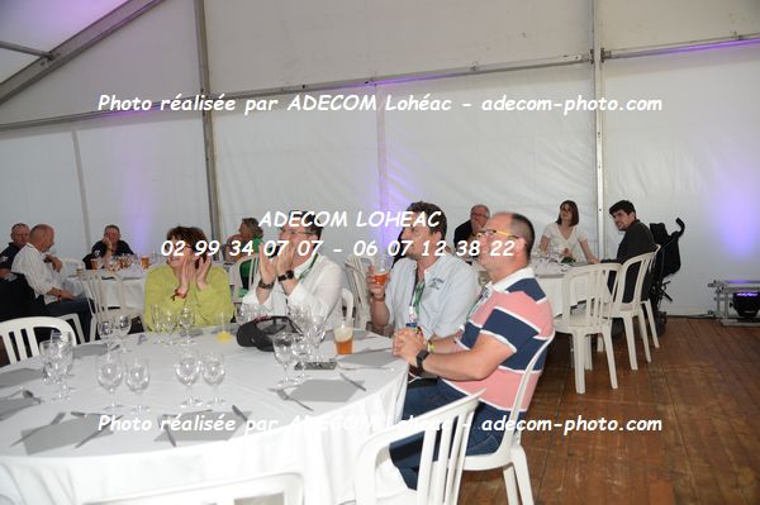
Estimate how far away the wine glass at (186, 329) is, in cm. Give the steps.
Edges: (186, 307), (185, 345)
True span ~ 16.6 cm
Apparent span = sqrt((186 - 185)**2 + (345 - 307)**2) = 38 px
Focal length ~ 590 px
Distance = focal length * true span / apparent span = 590 * 16.6 / 38 = 257.7 cm
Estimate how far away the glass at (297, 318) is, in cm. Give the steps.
Edges: (298, 306), (302, 334)
True span ~ 11.9 cm
Apparent span = sqrt((302 - 298)**2 + (334 - 306)**2) = 28 px
Distance = focal length * true span / apparent span = 590 * 11.9 / 28 = 250.8 cm
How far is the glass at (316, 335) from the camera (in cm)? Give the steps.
Edges: (317, 315), (314, 360)
True span ~ 18.7 cm
Apparent span = sqrt((317 - 314)**2 + (360 - 315)**2) = 45 px
Distance = focal length * true span / apparent span = 590 * 18.7 / 45 = 245.2 cm
